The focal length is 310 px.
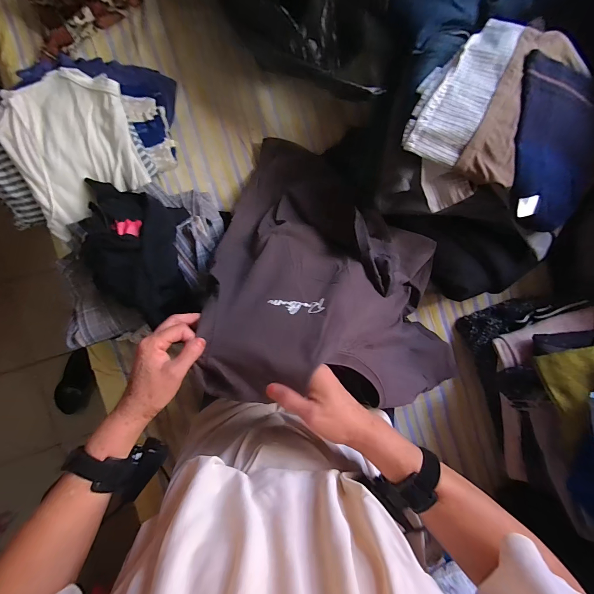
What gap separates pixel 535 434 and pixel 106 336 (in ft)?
2.72

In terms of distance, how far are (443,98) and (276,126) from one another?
1.130ft

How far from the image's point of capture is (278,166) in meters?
0.66

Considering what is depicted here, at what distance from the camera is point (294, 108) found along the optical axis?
68.1cm

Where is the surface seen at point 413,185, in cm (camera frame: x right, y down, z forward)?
(20.8, -20.0, 55.7)

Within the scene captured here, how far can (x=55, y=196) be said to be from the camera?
1.922ft

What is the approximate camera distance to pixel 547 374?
546 mm

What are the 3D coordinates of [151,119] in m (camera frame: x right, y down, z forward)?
(-0.299, -0.363, 0.635)

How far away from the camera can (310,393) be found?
1.145 feet

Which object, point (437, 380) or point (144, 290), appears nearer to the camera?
point (144, 290)

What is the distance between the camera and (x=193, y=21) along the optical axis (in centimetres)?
65.2

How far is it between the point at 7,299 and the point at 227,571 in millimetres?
1501

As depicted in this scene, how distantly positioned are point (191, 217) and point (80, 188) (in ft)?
0.71

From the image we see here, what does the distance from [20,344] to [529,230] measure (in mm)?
1768

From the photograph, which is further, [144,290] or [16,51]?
[16,51]

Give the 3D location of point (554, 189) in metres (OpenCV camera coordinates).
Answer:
(0.441, -0.185, 0.530)

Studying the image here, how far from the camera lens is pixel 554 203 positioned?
0.54 meters

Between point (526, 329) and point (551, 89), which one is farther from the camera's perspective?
point (526, 329)

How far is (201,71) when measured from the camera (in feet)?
2.17

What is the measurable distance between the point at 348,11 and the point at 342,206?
1.256ft

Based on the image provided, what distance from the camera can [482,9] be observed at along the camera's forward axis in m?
0.51
